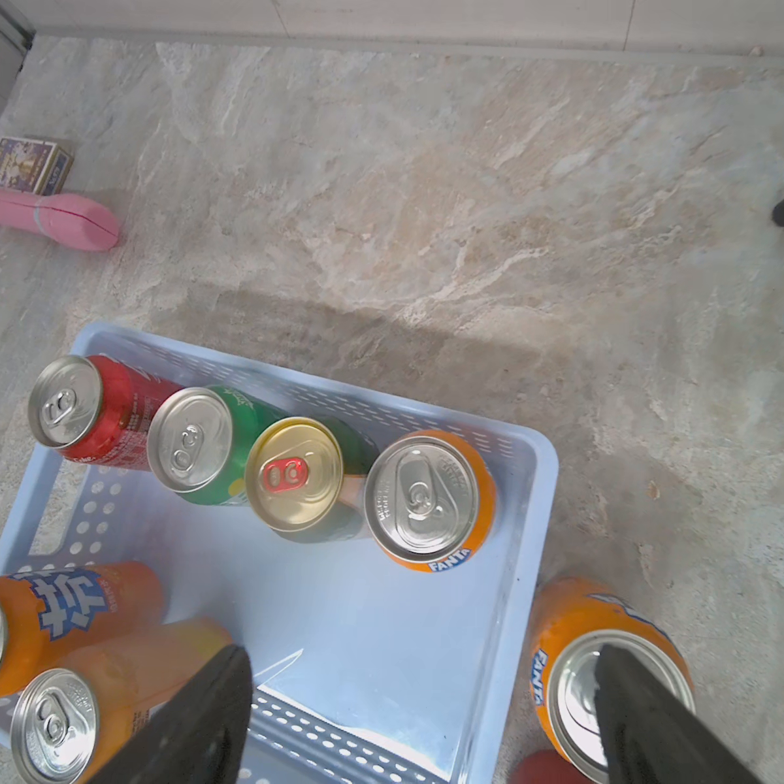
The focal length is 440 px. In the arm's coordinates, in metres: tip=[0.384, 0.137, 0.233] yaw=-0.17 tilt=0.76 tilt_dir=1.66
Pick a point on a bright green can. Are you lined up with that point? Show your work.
Bright green can: at (208, 426)
Spot straight below the gripper: (497, 584)
Offset right in the image ≈ -0.147 m
Offset up in the image ≈ 0.081 m
Image right, in the arm's axes = (cos(yaw), sin(yaw)) = (cos(-0.17), sin(-0.17)) = (0.986, -0.169)
Image up, in the arm's axes = (-sin(yaw), cos(yaw)) = (0.169, 0.986)
Move = offset right * image right + offset up * image up = -0.147 * (0.986, -0.169) + 0.081 * (0.169, 0.986) = (-0.131, 0.105) m
New position = tip + move = (0.384, 0.137) + (-0.131, 0.105) = (0.253, 0.242) m
Length of the move = sqrt((-0.131)^2 + 0.105^2) = 0.168 m
Lined up (within 0.02 m)? 0.168 >= 0.02, so no
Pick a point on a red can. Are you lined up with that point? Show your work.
Red can: at (95, 401)
Spot straight below the gripper: (497, 584)
Offset right in the image ≈ -0.228 m
Offset up in the image ≈ 0.100 m
Image right, in the arm's axes = (cos(yaw), sin(yaw)) = (cos(-0.17), sin(-0.17)) = (0.986, -0.169)
Image up, in the arm's axes = (-sin(yaw), cos(yaw)) = (0.169, 0.986)
Move = offset right * image right + offset up * image up = -0.228 * (0.986, -0.169) + 0.100 * (0.169, 0.986) = (-0.208, 0.137) m
New position = tip + move = (0.384, 0.137) + (-0.208, 0.137) = (0.176, 0.274) m
Length of the move = sqrt((-0.208)^2 + 0.137^2) = 0.249 m
Lined up (within 0.02 m)? 0.249 >= 0.02, so no
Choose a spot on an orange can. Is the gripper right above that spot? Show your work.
Orange can: at (7, 627)
Spot straight below the gripper: (497, 584)
Offset right in the image ≈ -0.267 m
Offset up in the image ≈ -0.021 m
Image right, in the arm's axes = (cos(yaw), sin(yaw)) = (cos(-0.17), sin(-0.17)) = (0.986, -0.169)
Image up, in the arm's axes = (-sin(yaw), cos(yaw)) = (0.169, 0.986)
Move = offset right * image right + offset up * image up = -0.267 * (0.986, -0.169) + (-0.021) * (0.169, 0.986) = (-0.267, 0.024) m
New position = tip + move = (0.384, 0.137) + (-0.267, 0.024) = (0.117, 0.161) m
Length of the move = sqrt((-0.267)^2 + 0.024^2) = 0.268 m
Lined up (within 0.02 m)? 0.268 >= 0.02, so no
